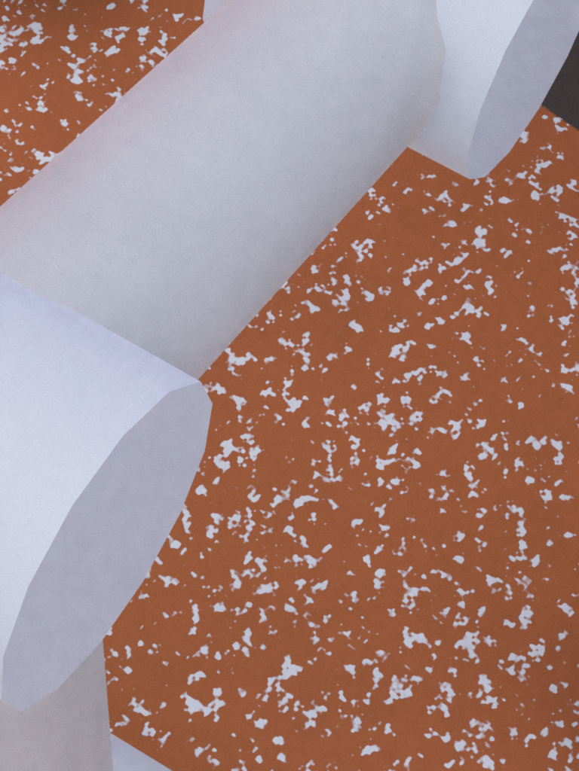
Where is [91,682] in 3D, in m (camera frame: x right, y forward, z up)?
(-0.063, 0.701, -0.094)

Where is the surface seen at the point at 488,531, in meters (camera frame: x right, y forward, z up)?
(0.093, 1.035, -0.069)

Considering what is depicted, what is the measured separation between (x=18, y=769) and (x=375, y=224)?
47.2 centimetres

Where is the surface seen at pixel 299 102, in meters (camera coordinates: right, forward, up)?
(0.003, 0.671, 0.086)

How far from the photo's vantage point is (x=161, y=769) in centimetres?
84.9

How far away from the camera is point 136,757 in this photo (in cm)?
85.0

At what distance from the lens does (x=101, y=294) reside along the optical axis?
23.50 inches

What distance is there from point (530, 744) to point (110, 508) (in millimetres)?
470

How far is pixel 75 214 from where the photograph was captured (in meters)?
0.612

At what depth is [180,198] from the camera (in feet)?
2.060

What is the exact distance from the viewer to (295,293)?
1.093m

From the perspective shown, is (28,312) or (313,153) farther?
(313,153)

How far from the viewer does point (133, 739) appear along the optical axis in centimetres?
98.7

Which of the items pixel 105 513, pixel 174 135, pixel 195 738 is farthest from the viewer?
pixel 195 738

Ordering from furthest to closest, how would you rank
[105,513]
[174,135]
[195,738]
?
1. [195,738]
2. [174,135]
3. [105,513]

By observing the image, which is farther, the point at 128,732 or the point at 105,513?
the point at 128,732

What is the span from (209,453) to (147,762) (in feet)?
0.762

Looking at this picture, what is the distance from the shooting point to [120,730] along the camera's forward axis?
0.989m

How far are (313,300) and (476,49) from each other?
1.228 feet

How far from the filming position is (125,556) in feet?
1.965

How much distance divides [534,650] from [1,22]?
1.439 feet

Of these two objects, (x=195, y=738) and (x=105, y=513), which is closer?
(x=105, y=513)
